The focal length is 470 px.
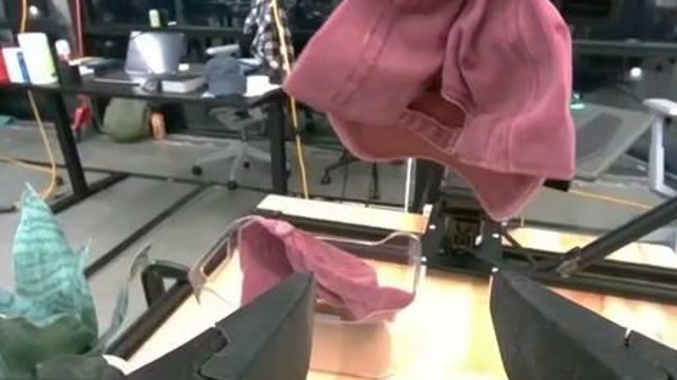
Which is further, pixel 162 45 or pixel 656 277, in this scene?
pixel 162 45

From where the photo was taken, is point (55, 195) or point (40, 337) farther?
point (55, 195)

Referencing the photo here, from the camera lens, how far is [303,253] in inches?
18.70

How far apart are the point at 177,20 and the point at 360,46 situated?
434.1 centimetres

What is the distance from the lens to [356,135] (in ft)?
1.104

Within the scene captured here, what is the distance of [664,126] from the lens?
2.344 m

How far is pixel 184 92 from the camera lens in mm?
2390

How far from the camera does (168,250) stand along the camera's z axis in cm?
268.5

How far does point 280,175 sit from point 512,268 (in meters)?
2.035

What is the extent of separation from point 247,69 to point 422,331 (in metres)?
2.692

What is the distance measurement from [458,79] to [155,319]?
0.507 m

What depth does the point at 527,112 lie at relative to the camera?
266mm

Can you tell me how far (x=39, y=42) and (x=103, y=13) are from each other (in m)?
1.786

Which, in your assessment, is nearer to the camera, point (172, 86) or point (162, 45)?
point (172, 86)

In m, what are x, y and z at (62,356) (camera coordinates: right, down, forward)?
(-0.198, 0.119, 0.332)

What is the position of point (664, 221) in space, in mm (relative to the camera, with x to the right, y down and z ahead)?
(445, 43, 609)

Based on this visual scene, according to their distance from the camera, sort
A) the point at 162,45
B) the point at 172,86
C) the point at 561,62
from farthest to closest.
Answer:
the point at 162,45 → the point at 172,86 → the point at 561,62

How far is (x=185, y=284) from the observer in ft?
2.211

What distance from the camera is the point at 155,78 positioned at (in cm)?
262.7

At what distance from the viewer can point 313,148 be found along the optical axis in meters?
3.603

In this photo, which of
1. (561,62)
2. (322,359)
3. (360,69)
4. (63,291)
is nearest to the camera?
(561,62)

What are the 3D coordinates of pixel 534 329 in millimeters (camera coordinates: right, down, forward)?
(34, 24, 79)

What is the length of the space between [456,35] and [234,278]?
51.8 cm
